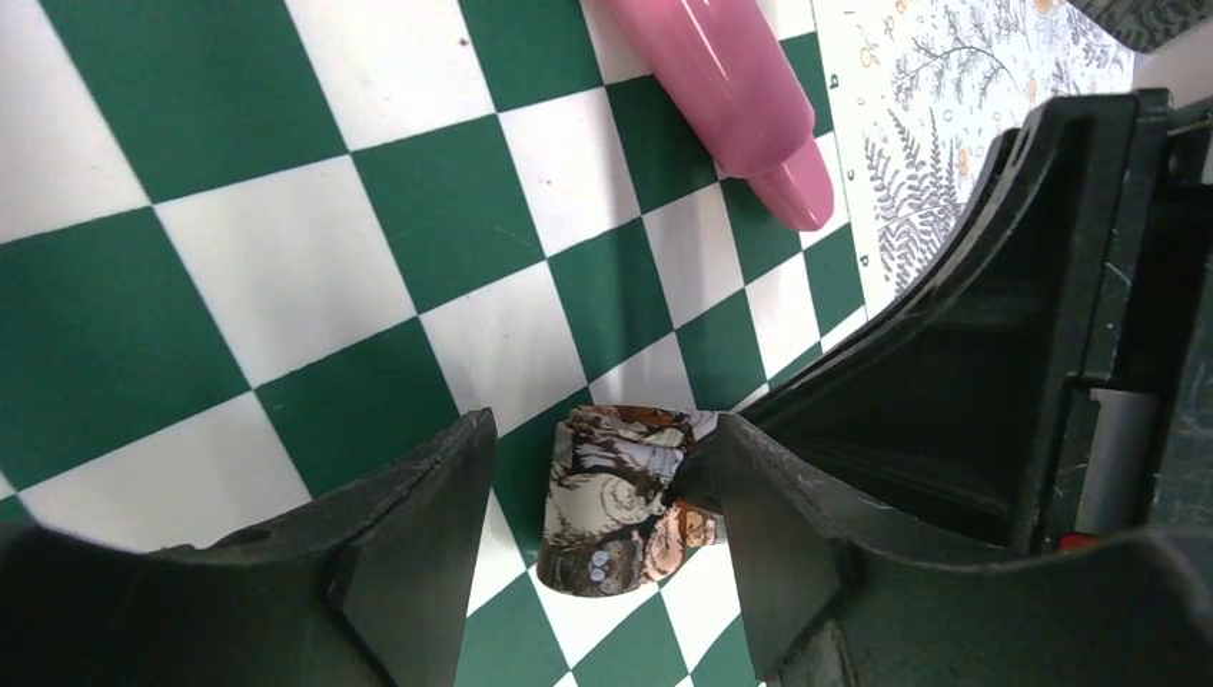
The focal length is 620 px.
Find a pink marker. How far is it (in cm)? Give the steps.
Position in the image: (705, 42)
Opposite edges: (693, 126), (786, 60)
Apparent size = √((786 - 693)² + (126 - 60)²) = 114 px
True size ≈ 3.1 cm
Distance = focal length × true size / apparent size = 620 × 3.1 / 114 = 16.9 cm
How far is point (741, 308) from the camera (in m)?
0.214
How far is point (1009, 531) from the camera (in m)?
0.121
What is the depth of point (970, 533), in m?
0.129
